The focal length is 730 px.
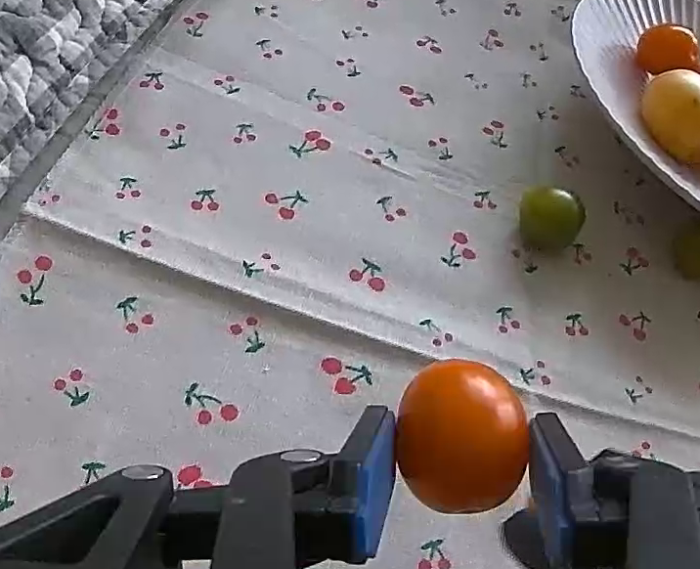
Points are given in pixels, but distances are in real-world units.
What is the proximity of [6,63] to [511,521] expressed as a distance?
0.23 metres

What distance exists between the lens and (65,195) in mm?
254

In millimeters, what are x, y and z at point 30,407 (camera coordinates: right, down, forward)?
(-100, 38, 209)

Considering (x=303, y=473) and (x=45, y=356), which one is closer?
(x=303, y=473)

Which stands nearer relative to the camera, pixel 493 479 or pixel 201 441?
pixel 493 479

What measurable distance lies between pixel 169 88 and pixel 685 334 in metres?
0.25

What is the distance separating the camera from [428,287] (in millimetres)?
273

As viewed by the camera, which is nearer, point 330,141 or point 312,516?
point 312,516

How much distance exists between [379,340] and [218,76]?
0.14 metres

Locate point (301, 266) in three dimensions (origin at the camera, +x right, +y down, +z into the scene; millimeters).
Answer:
(-18, -6, 264)

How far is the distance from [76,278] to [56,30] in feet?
0.32

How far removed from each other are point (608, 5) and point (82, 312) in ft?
1.02

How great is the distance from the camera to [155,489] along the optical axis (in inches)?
3.78

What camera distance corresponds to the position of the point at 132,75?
29.8 cm

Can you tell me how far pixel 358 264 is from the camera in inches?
10.69

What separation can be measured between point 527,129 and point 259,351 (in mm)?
183

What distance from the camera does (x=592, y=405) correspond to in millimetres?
259

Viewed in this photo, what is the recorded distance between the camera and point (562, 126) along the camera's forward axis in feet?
1.15

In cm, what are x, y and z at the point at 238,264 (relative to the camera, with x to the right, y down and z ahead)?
(-4.0, -0.7, 25.7)

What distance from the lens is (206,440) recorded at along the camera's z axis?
0.717 feet

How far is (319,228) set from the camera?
0.909ft

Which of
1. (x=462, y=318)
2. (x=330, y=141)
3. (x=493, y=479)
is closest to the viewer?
(x=493, y=479)

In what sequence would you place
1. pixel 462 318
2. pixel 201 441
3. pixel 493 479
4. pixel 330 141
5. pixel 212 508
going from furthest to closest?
pixel 330 141 > pixel 462 318 > pixel 201 441 > pixel 493 479 > pixel 212 508
